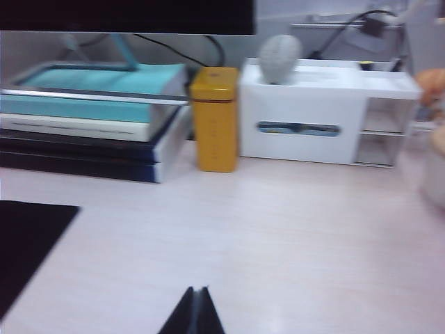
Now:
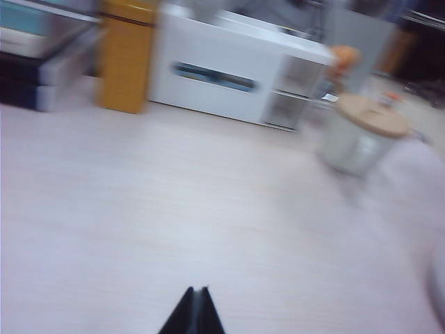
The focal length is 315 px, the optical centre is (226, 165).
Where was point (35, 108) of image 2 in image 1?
[151, 181]
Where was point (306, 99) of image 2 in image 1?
[400, 134]
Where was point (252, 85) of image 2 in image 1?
[336, 130]
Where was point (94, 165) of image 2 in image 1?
[198, 231]
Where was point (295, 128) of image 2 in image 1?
[393, 163]
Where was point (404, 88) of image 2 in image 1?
out of view
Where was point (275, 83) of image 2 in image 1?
[360, 124]
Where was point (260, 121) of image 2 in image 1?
[351, 162]
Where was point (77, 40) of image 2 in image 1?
[176, 115]
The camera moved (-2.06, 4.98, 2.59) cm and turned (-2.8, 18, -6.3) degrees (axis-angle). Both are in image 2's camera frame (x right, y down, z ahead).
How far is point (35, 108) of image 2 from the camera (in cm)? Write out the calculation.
Same point in image 1: (151, 181)
Lens distortion: small
Corrected for the turn = (151, 181) rotated by (2.8, -18, 6.3) degrees = (33, 151)
Parallax in y = 151 - 108 = 43 px
Pixels from centre = 151 - 165 = -14 px
Depth = (focal length * move down - pixels from centre * move ahead) / parallax = (315 * 4.98 - (-14) * 2.59) / 43 = (1568.7 - (-36.26)) / 43 = 1604.96 / 43 = 37.3 cm
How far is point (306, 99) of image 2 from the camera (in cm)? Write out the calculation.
Same point in image 1: (400, 134)
Lens distortion: small
Corrected for the turn = (400, 134) rotated by (2.8, -18, 6.3) degrees = (290, 135)
Parallax in y = 135 - 99 = 36 px
Pixels from centre = 135 - 165 = -30 px
Depth = (focal length * move down - pixels from centre * move ahead) / parallax = (315 * 4.98 - (-30) * 2.59) / 36 = (1568.7 - (-77.7)) / 36 = 1646.4 / 36 = 45.7 cm
